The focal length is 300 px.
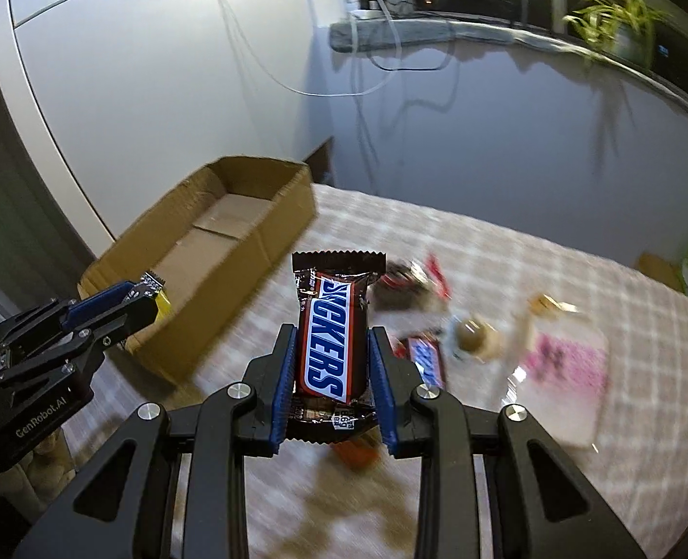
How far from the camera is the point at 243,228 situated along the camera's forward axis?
1.118 ft

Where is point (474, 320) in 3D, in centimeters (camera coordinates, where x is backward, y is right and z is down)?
(-22.3, 10.5, 3.4)

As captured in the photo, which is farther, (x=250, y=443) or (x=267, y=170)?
(x=267, y=170)

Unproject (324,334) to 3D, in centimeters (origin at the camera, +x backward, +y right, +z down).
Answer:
(-11.0, -0.7, 2.0)

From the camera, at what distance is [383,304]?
0.260 metres

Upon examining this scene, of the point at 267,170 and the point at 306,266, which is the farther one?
the point at 267,170

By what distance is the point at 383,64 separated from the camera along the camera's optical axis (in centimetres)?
55.7

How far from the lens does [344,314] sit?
114 mm

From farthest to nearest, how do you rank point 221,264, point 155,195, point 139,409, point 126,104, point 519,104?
point 519,104, point 155,195, point 126,104, point 221,264, point 139,409

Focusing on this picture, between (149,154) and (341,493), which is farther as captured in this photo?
(149,154)

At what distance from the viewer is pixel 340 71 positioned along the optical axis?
613 millimetres

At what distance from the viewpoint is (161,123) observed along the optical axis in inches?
13.61

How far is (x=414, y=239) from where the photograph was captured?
305 millimetres

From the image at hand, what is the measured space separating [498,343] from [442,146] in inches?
23.24

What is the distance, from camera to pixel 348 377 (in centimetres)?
10.3

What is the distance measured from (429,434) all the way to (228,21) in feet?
1.996

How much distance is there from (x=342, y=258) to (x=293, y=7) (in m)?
0.684

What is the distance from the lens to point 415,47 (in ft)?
1.621

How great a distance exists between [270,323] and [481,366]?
18.2cm

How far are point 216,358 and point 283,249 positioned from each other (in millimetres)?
131

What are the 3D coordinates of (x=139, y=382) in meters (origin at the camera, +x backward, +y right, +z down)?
(-0.226, -0.194, 0.103)

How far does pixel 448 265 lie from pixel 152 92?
18.10 inches

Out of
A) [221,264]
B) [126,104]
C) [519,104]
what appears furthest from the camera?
[519,104]
